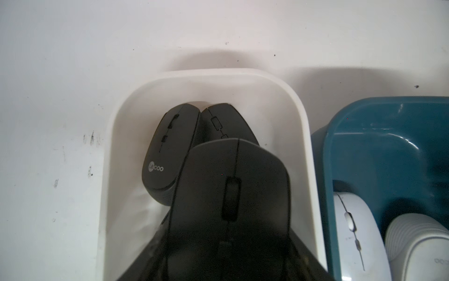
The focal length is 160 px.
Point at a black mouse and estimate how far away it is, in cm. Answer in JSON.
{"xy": [230, 185], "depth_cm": 7.0}
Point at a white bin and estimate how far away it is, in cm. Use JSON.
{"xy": [303, 136], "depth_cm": 12.4}
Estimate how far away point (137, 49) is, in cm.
21.4
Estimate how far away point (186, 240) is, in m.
0.068
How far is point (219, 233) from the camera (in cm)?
6.6
